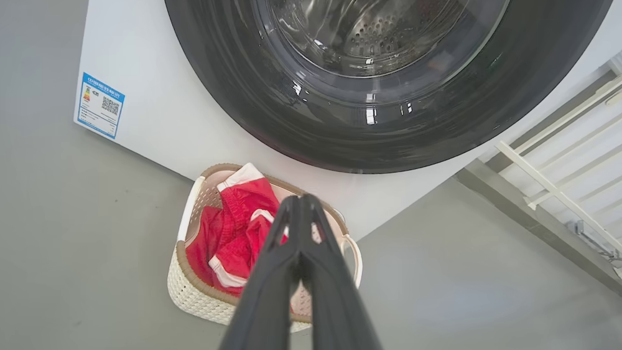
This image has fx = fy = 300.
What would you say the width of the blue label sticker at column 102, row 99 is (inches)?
I'd put it at 3 inches.
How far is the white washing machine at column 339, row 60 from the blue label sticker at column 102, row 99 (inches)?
15 inches or so.
